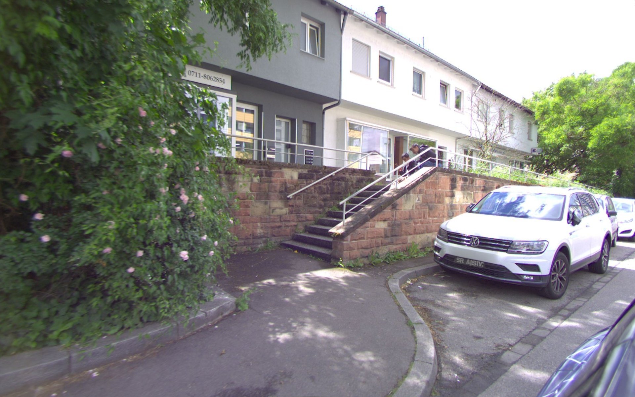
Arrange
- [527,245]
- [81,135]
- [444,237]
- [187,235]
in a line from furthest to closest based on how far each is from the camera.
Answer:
1. [444,237]
2. [527,245]
3. [187,235]
4. [81,135]

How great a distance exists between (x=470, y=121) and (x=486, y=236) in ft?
54.7

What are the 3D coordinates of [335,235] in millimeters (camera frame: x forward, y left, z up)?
(5803, -390, -698)

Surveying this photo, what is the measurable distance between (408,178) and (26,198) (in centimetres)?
633

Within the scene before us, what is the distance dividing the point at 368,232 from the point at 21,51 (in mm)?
5102

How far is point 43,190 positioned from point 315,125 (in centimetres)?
1061

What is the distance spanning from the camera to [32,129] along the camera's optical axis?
2.24m

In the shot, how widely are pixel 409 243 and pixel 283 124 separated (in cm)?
694

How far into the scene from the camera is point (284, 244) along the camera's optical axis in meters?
7.12

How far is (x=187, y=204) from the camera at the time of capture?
3065mm

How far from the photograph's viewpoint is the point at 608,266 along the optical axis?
21.2ft

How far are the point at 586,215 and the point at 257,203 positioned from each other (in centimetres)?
600

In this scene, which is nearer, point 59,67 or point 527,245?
point 59,67

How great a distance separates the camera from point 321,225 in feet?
24.1

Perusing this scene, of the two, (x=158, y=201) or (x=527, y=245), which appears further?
(x=527, y=245)

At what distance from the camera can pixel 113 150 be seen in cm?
255

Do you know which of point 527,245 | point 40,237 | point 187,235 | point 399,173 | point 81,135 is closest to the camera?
point 81,135

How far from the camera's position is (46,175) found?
257 centimetres

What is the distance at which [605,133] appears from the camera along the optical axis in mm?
19257

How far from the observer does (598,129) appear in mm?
19387

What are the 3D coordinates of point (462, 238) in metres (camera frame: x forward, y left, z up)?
(5.40, -2.45, -0.68)

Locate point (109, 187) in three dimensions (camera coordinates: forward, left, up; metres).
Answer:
(2.54, 1.58, 0.06)

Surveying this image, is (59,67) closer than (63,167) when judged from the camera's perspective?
Yes
